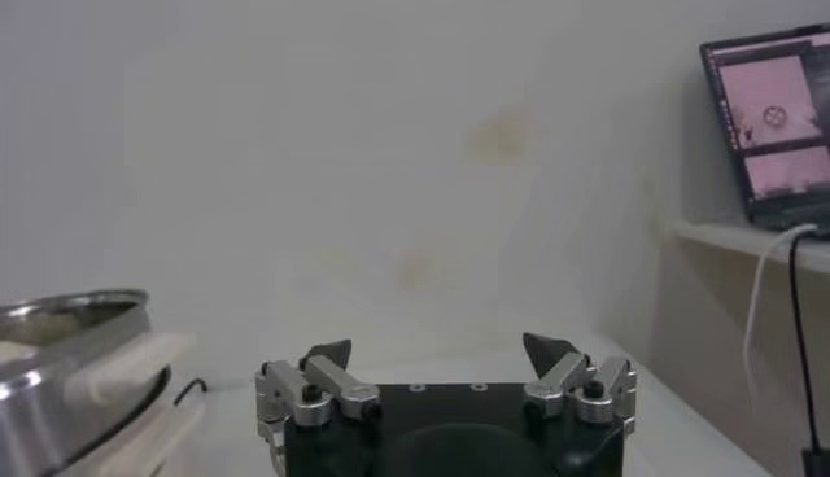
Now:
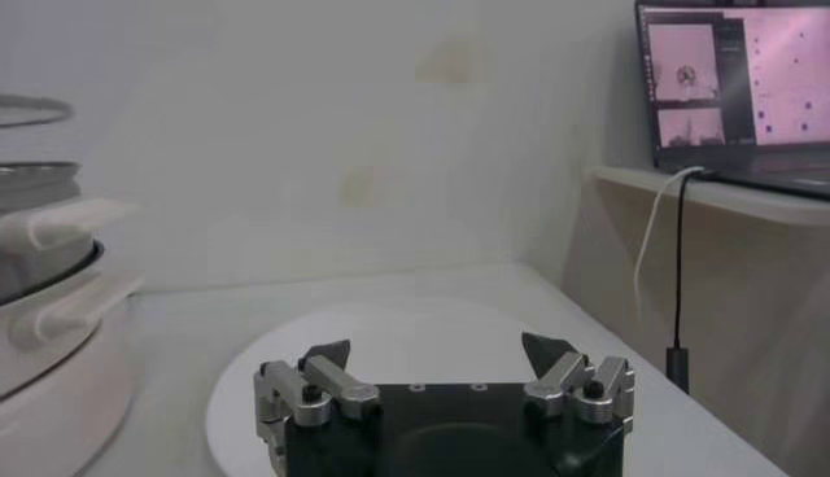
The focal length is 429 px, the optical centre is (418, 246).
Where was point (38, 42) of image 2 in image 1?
[128, 169]
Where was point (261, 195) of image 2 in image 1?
[323, 286]
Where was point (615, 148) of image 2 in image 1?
[697, 202]
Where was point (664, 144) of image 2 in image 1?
[759, 195]
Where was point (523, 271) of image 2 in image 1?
[605, 347]
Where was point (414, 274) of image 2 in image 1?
[483, 356]
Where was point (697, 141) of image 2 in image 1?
[800, 188]
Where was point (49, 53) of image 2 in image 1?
[137, 178]
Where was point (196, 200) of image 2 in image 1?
[263, 296]
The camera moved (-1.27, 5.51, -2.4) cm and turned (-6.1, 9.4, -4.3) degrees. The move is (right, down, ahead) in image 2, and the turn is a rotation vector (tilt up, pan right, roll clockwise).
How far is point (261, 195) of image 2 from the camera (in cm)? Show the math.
Same point in image 1: (323, 286)
Lens distortion: small
Without the rotation = (323, 286) rotated by (6.1, -9.4, 4.3) degrees = (245, 231)
Disparity in y = 231 − 195 = 36 px
Pixels from centre = 231 − 246 = -15 px
Depth = (focal length × move down − pixels from centre × move ahead) / disparity = (429 × 5.51 − (-15) × (-2.4)) / 36 = (2363.79 − 36) / 36 = 2327.79 / 36 = 64.7 cm
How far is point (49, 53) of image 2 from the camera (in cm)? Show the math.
Same point in image 1: (137, 178)
Lens distortion: small
Without the rotation = (137, 178) rotated by (6.1, -9.4, 4.3) degrees = (22, 90)
Disparity in y = 90 − 53 = 37 px
Pixels from centre = 90 − 246 = -156 px
Depth = (focal length × move down − pixels from centre × move ahead) / disparity = (429 × 5.51 − (-156) × (-2.4)) / 37 = (2363.79 − 374.4) / 37 = 1989.39 / 37 = 53.8 cm
